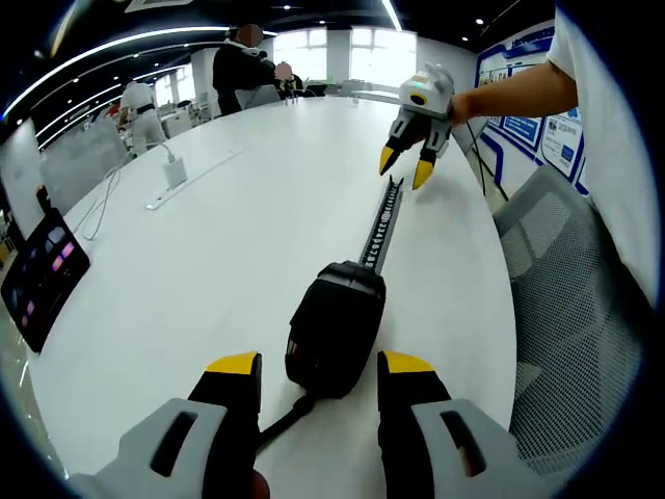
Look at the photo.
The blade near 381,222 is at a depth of 0.276 meters.
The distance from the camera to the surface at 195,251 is 0.246 meters.
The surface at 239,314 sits 0.191 meters from the camera.
